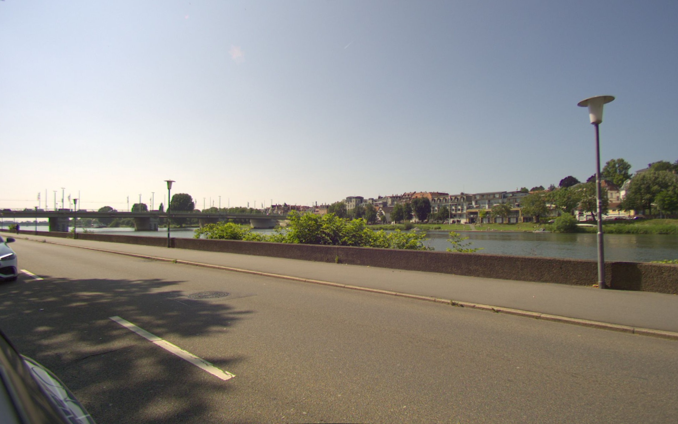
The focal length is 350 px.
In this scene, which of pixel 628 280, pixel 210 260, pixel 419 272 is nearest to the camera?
pixel 628 280

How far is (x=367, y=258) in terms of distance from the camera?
1143 centimetres

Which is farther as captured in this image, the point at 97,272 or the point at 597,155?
the point at 97,272

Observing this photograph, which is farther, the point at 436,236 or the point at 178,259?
the point at 178,259

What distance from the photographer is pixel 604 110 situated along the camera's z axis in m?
7.34

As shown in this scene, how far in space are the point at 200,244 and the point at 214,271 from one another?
7699 millimetres

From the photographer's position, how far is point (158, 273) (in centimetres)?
1106

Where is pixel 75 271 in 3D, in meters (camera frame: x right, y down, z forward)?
(-8.24, 1.88, 11.24)

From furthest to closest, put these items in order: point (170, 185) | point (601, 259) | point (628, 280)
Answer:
point (170, 185), point (601, 259), point (628, 280)

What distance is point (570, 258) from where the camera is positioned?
7930mm

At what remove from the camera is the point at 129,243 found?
83.5 ft

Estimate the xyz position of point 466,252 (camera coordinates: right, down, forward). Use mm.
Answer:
(4284, 1320, 11401)

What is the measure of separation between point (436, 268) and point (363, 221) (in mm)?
4743

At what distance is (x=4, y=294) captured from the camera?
739 centimetres

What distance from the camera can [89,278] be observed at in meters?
9.78

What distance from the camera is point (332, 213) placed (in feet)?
50.1

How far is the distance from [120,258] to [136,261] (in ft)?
6.51

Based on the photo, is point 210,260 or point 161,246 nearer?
point 210,260

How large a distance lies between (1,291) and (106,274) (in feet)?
9.74

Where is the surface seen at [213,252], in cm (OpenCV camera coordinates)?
(-610, 206, 1784)

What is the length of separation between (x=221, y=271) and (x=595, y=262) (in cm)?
1029

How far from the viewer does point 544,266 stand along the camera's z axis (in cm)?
811

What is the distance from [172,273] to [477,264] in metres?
9.04
